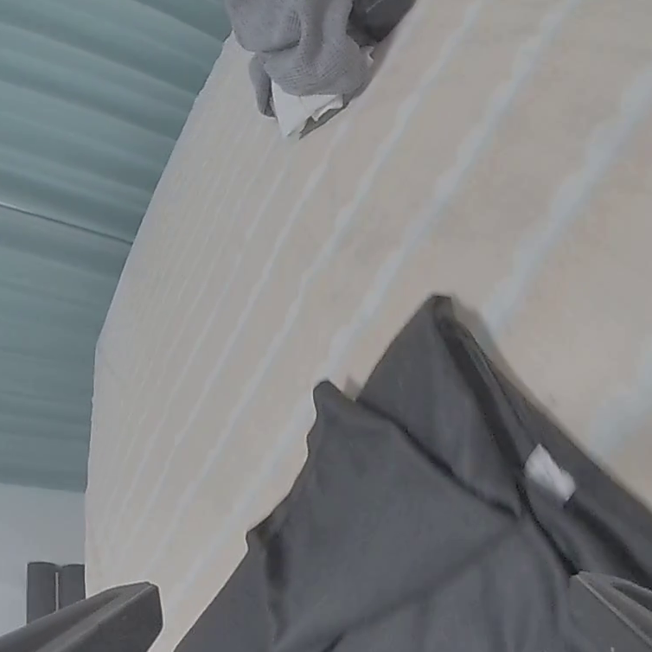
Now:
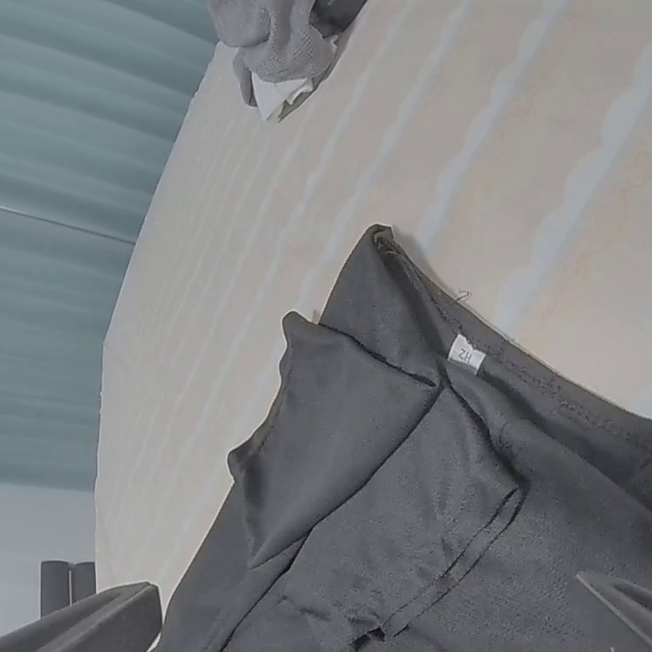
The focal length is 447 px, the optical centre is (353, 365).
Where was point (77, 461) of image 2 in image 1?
[67, 463]
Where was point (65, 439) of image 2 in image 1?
[55, 439]
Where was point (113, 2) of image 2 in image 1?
out of view
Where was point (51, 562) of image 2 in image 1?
[38, 563]
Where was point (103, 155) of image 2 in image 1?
[101, 151]
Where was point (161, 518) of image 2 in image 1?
[161, 555]
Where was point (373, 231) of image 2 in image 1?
[434, 303]
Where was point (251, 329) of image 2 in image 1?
[267, 377]
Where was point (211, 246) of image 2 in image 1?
[218, 268]
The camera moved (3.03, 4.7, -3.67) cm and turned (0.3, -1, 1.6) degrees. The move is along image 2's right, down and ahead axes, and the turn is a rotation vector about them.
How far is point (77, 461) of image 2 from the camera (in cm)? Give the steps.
In image 1: (67, 463)
Lens distortion: too large to triangulate
Depth ≈ 231.0 cm
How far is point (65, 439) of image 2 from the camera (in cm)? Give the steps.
In image 1: (55, 439)
Lens distortion: too large to triangulate
Depth ≈ 217.4 cm
